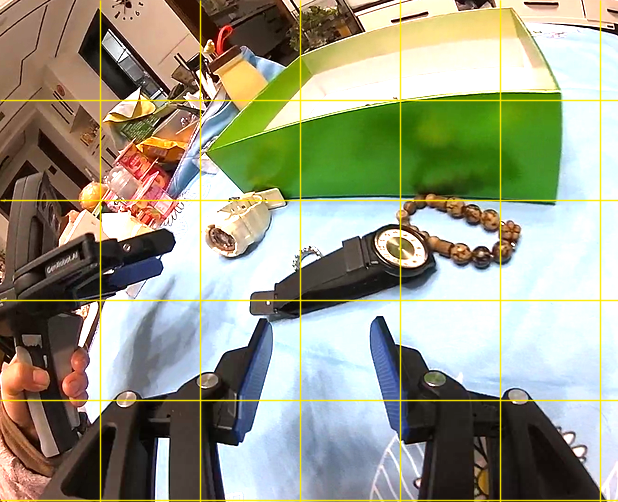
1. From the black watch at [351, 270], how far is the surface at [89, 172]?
5204mm
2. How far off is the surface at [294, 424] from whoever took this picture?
137mm
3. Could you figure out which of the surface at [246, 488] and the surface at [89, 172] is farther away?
the surface at [89, 172]
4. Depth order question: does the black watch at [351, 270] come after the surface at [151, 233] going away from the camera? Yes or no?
no
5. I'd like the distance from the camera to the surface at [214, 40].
2073mm
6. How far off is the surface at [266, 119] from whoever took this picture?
301mm
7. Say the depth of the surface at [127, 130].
559mm
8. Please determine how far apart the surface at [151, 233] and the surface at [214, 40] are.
2845mm
